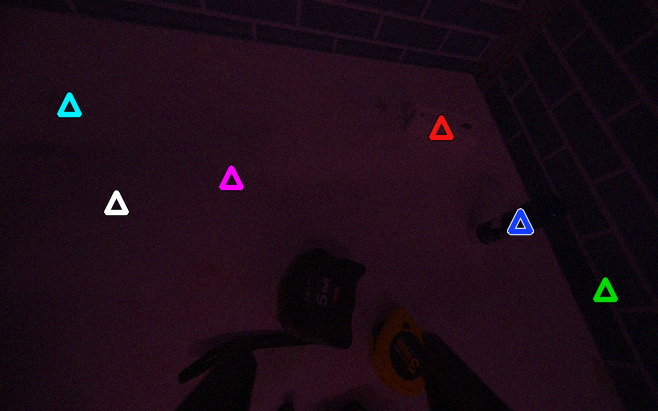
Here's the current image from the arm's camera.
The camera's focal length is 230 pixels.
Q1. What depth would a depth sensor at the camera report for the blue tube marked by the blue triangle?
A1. 237 mm

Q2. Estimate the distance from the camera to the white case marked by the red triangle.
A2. 320 mm

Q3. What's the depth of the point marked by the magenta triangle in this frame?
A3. 250 mm

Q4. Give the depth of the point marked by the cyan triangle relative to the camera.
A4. 235 mm

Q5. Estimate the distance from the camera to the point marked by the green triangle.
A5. 317 mm

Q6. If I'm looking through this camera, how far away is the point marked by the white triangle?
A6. 214 mm

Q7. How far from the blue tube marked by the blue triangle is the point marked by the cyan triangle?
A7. 474 mm

